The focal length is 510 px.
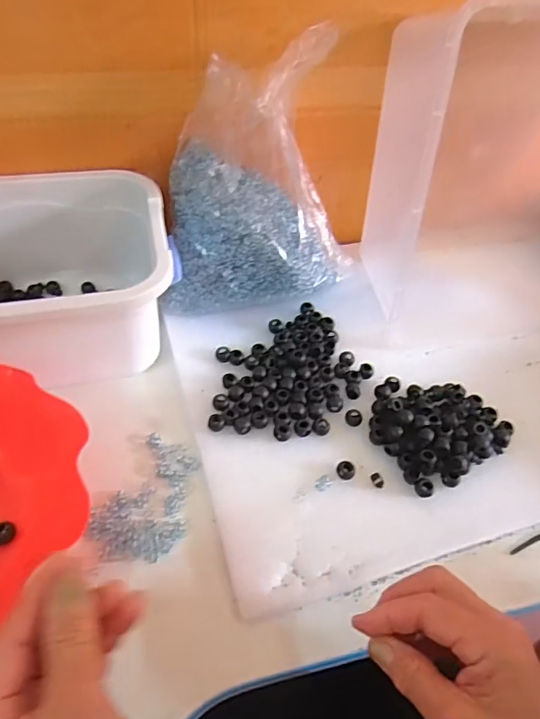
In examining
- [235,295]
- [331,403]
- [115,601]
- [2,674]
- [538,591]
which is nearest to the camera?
[2,674]

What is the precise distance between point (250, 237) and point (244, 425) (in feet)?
0.590

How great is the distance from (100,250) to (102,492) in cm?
26.1

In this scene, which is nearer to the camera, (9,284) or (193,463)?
(193,463)

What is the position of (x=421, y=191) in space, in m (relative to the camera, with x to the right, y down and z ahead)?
(0.124, -0.138, 0.416)

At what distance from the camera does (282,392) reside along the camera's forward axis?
1.528 feet

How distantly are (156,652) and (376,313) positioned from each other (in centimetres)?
37.5

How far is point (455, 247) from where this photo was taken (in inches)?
24.66

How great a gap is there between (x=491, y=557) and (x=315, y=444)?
16.4cm

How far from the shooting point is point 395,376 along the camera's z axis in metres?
0.490

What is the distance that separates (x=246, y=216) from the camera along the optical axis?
483 millimetres

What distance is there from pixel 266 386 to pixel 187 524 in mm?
140

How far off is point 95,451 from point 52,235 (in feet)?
0.775

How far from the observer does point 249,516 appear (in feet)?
1.319

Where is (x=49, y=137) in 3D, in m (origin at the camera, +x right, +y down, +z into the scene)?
(-0.240, -0.241, 0.553)

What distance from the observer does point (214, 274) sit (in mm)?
499

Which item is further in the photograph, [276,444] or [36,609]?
[276,444]

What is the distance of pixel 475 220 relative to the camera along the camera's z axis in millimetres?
625

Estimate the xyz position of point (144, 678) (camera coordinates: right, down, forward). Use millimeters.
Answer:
(-80, 206, 328)

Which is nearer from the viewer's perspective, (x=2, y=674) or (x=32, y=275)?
(x=2, y=674)

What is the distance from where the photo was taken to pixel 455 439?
0.435m

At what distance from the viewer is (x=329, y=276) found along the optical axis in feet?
1.862

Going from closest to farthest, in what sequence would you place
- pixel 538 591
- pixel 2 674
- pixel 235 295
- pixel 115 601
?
pixel 2 674 < pixel 115 601 < pixel 538 591 < pixel 235 295
